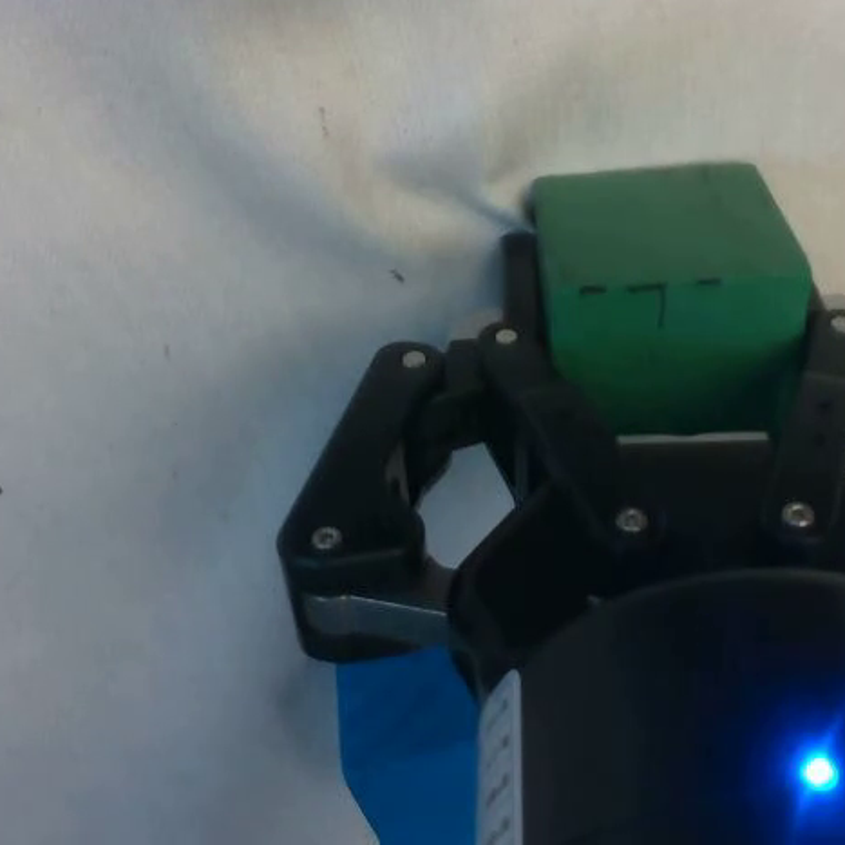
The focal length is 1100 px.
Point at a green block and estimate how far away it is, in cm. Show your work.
Pixel: (677, 279)
Opposite edges: (545, 312), (812, 291)
Apparent size = √((812 - 545)² + (312 - 291)²) = 268 px
True size ≈ 4.7 cm
Depth = focal length · true size / apparent size = 1100 · 4.7 / 268 = 19.3 cm
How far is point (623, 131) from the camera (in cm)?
23.9
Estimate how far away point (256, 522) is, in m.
0.29
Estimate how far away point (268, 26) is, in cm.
21.6
